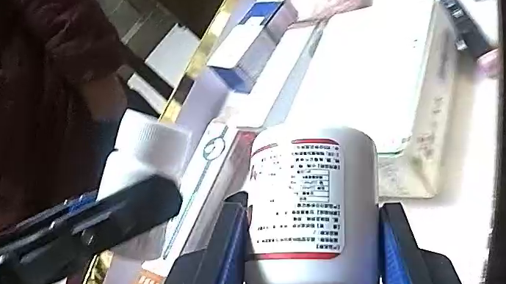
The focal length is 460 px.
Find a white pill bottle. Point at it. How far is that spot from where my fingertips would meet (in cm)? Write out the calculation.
Where the fingertips would meet: pixel (315, 223), depth: about 12.9 cm
White pill bottle: pixel (311, 264), depth: about 9.8 cm
Ahead = object depth - fingertip depth = 9.8 - 12.9 = -3.1 cm
Right of the fingertips: about -0.1 cm
Down from the fingertips: about 0.1 cm
Straight-line distance = sqrt(ahead^2 + right^2 + down^2) = sqrt((-3.1)^2 + (-0.1)^2 + 0.1^2) = 3.1 cm
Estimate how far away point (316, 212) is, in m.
0.104
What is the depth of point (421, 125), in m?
0.196
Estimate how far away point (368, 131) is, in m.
0.200
